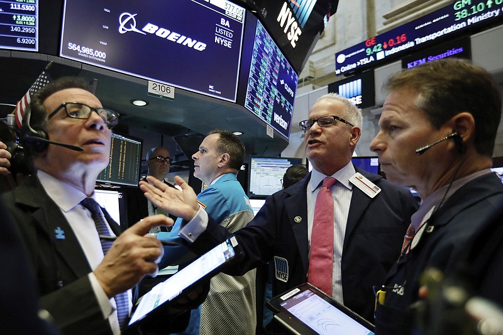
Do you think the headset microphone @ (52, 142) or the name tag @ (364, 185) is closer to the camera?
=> headset microphone
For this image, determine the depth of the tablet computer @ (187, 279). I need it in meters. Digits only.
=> 0.864
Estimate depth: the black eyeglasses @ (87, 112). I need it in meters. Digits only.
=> 0.924
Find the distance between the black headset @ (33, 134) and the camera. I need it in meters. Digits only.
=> 0.863
